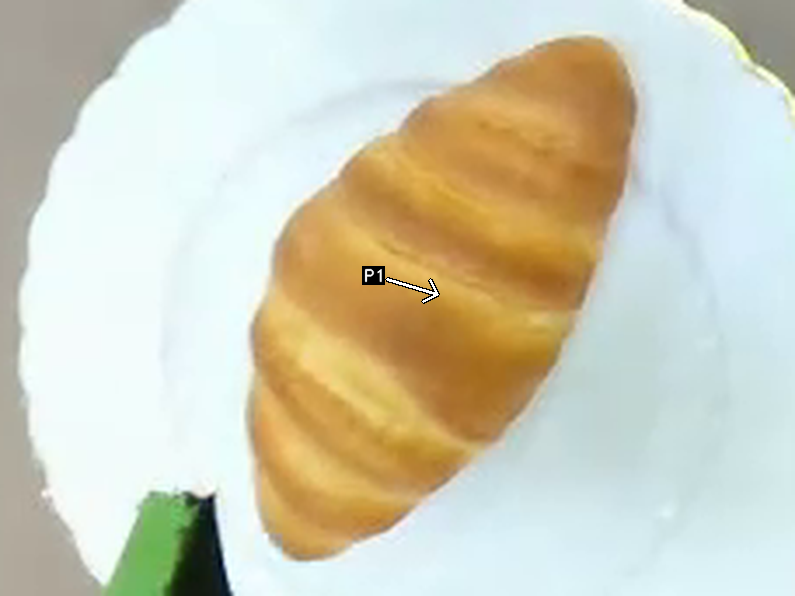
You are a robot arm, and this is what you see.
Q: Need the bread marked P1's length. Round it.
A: Measured end to end, the bread marked P1 is approximately 12 cm.
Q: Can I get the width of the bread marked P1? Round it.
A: In reality, the bread marked P1 is 7 cm wide.
